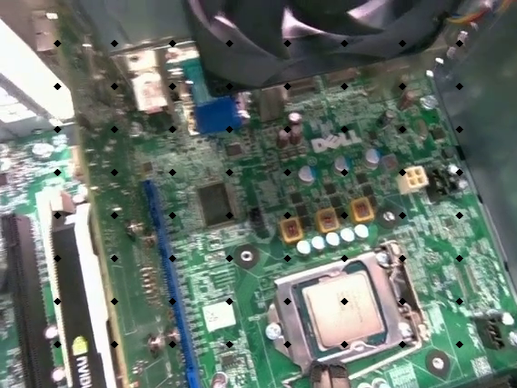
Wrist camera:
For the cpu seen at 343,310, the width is 32 millimetres.
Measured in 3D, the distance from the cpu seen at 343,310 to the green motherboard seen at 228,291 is 55 millimetres.
